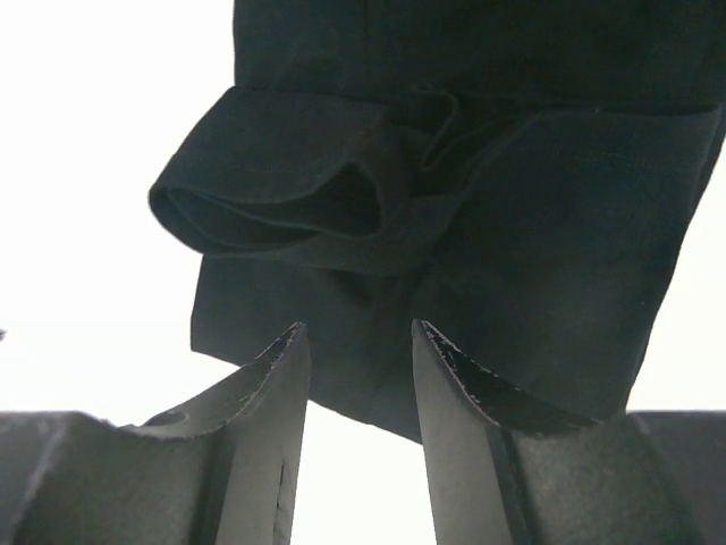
z offset point (185,61) from point (582,189)	84 millimetres
point (355,95) z distance from camera	209 millimetres
camera-to-point (582,218) distance	189 millimetres
Distance (point (134,174), point (185,61))	86 millimetres
depth at point (573,87)	183 millimetres
spatial distance point (573,87) to point (355,95)	96 millimetres
depth of point (134,174)	302 millimetres
point (592,396) to point (582,189) dist	102 millimetres
